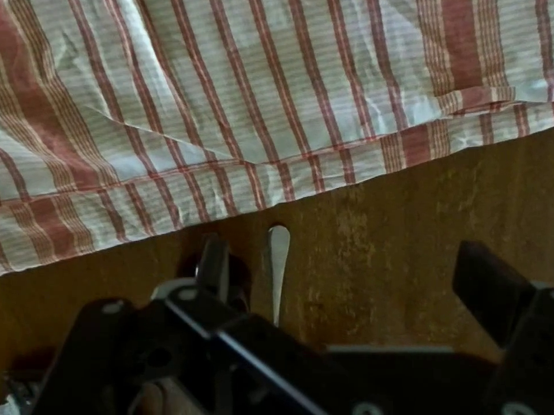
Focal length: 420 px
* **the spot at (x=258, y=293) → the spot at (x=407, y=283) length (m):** 0.16
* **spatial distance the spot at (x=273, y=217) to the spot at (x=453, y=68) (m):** 0.20
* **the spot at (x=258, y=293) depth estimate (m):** 0.45
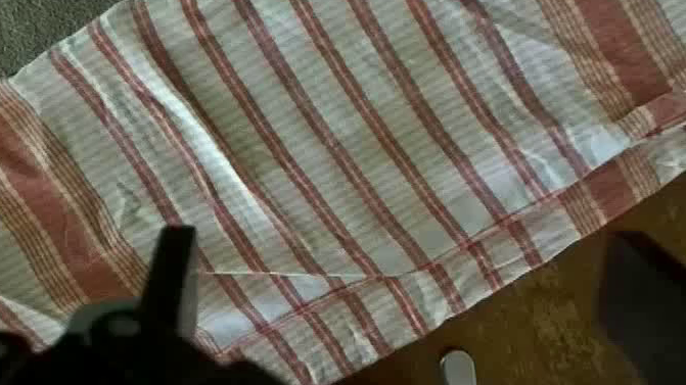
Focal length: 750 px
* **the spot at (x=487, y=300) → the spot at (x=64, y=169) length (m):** 0.29
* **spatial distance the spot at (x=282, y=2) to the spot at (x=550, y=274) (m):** 0.25
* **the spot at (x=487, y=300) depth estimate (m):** 0.51
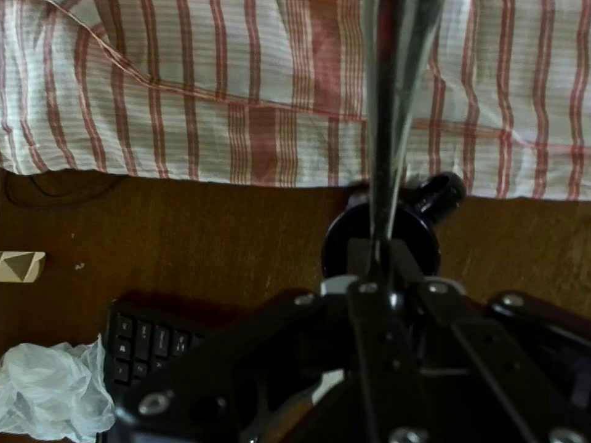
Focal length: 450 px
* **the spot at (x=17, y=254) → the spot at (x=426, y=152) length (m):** 0.40
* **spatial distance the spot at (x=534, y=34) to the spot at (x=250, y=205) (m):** 0.27
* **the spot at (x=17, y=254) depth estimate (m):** 0.44
